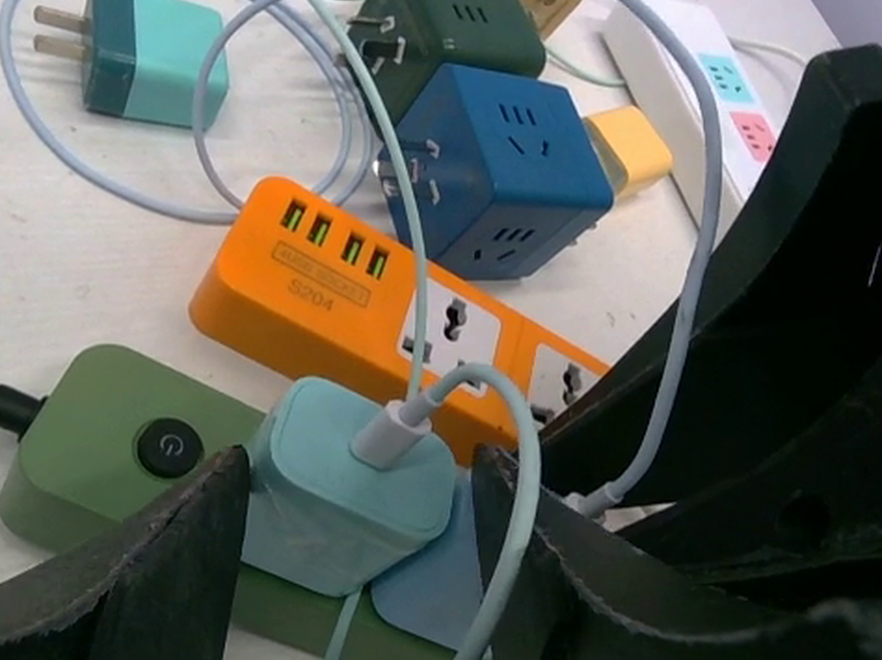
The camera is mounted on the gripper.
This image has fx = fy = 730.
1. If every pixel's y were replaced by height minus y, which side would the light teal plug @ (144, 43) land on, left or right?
Left
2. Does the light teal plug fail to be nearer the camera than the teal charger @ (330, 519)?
Yes
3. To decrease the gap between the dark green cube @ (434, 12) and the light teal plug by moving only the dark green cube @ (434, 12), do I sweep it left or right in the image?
Left
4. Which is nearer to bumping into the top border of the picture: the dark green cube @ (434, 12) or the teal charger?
The dark green cube
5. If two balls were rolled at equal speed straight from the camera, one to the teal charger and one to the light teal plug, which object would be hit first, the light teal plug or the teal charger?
The teal charger
